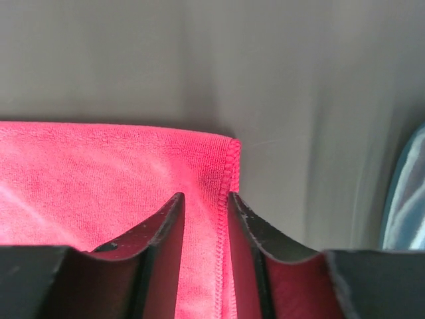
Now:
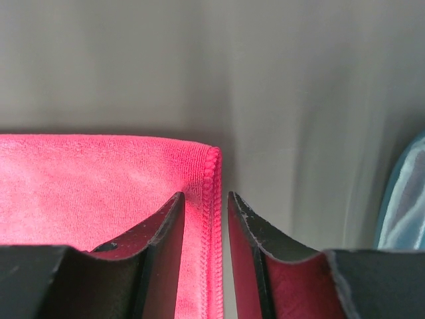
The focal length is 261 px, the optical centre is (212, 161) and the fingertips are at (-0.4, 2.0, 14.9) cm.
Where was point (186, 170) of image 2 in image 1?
[208, 163]
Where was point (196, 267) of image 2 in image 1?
[211, 256]
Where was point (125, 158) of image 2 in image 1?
[149, 149]
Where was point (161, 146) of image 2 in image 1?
[184, 139]
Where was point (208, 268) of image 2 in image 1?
[225, 256]
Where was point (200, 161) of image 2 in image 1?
[221, 156]
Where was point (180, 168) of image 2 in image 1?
[202, 161]
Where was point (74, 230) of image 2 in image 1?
[96, 217]
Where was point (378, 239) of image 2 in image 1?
[386, 220]
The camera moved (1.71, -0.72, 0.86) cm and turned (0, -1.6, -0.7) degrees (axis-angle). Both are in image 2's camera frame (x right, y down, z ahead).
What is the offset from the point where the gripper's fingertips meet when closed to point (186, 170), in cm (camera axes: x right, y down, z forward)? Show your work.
Match in image 1: (208, 163)
Lens distortion: small
Corrected for the turn = (208, 163) rotated by (0, 1.6, 0.7) degrees = (215, 163)
Parallax in x = 215 - 186 = 29 px
Pixels from centre = 215 - 212 = 3 px
Depth = (focal length * move right - pixels from centre * move ahead) / parallax = (261 * 1.71 - 3 * 0.86) / 29 = (446.31 - 2.58) / 29 = 443.73 / 29 = 15.3 cm
Right of the camera = (x - centre x) * depth / focal length = (186 - 212) * 15.3 / 261 = -1.5 cm
Down from the camera = (y - centre y) * depth / focal length = (170 - 161) * 15.3 / 261 = 0.5 cm
Offset = (right, down, depth) - fingertips = (-1.5, 0.5, 15.3) - (-0.4, 2.0, 14.9) = (-1.1, -1.5, 0.4) cm
Between the fingers? maybe
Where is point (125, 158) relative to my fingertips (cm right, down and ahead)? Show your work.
Match in image 1: (149, 149)
Lens distortion: small
Corrected for the turn = (149, 149) rotated by (0, 1.6, 0.7) degrees = (157, 148)
Parallax in x = 157 - 125 = 32 px
Pixels from centre = 157 - 212 = -55 px
Depth = (focal length * move right - pixels from centre * move ahead) / parallax = (261 * 1.71 - (-55) * 0.86) / 32 = (446.31 - (-47.3)) / 32 = 493.61 / 32 = 15.4 cm
Right of the camera = (x - centre x) * depth / focal length = (125 - 212) * 15.4 / 261 = -5.1 cm
Down from the camera = (y - centre y) * depth / focal length = (158 - 161) * 15.4 / 261 = -0.2 cm
Offset = (right, down, depth) - fingertips = (-5.1, -0.2, 15.4) - (-0.4, 2.0, 14.9) = (-4.7, -2.2, 0.5) cm
Between the fingers? no
